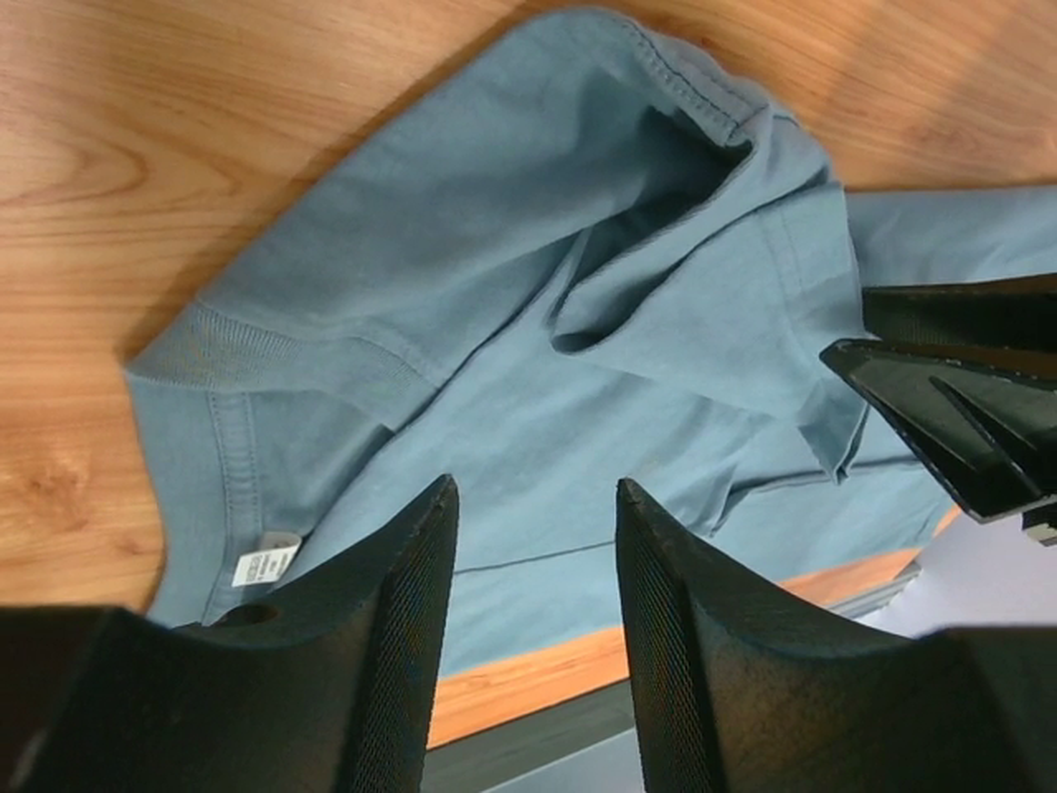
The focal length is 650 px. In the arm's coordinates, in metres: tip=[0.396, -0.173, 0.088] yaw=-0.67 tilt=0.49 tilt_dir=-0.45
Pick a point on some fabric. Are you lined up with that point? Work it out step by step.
Fabric: pixel (578, 280)
Going straight down, the gripper lands at: (428, 324)
Error right in the picture ≈ 0.048 m
Error up in the picture ≈ 0.007 m
Picture right, in the arm's axes = (cos(yaw), sin(yaw)) = (cos(-0.67), sin(-0.67)) = (0.784, -0.621)
Picture up, in the arm's axes = (-sin(yaw), cos(yaw)) = (0.621, 0.784)
Move = error right · picture right + error up · picture up = 0.048 · (0.784, -0.621) + 0.007 · (0.621, 0.784) = (0.042, -0.024) m
New position = tip + move = (0.396, -0.173) + (0.042, -0.024) = (0.438, -0.197) m
Distance to move = √(0.042² + (-0.024)²) = 0.048 m
Lined up (within 0.02 m)? 0.048 ≥ 0.02, so no
